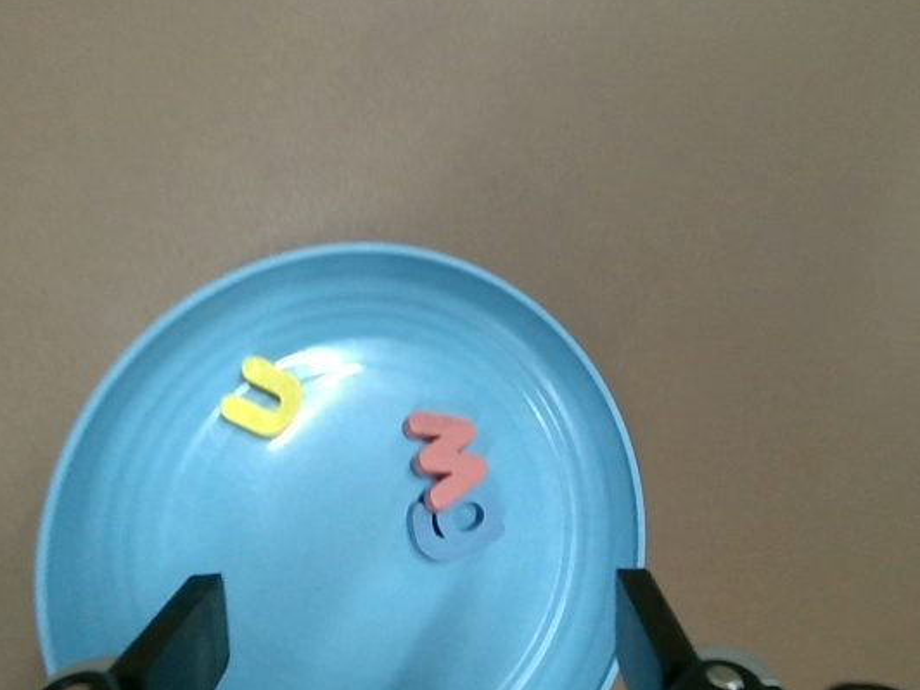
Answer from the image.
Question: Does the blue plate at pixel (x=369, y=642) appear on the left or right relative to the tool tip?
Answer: Left

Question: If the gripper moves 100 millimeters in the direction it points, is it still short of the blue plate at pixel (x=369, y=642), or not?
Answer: Nope

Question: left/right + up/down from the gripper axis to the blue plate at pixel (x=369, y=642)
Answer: 23 millimeters left / 53 millimeters down

